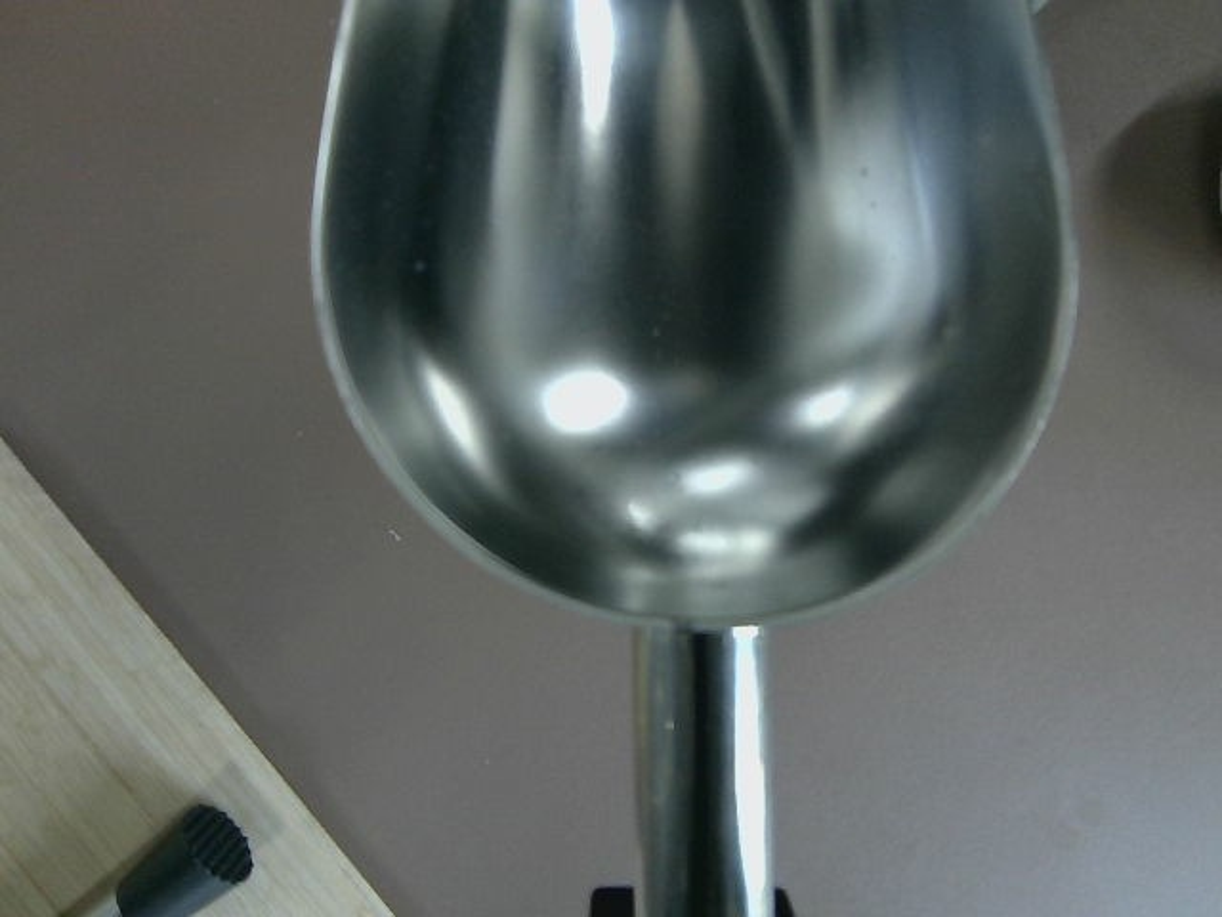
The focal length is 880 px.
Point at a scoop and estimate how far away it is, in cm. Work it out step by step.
Position in the image: (694, 287)
Edge pixels: (377, 458), (1022, 458)
Size in pixels = 1022 - 377 = 645 px
Physical size ≈ 10.9 cm
Depth = focal length * physical size / size in pixels = 880 * 10.9 / 645 = 14.9 cm
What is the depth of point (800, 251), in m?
0.138
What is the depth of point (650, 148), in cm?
13.6
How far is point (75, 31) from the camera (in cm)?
34.1
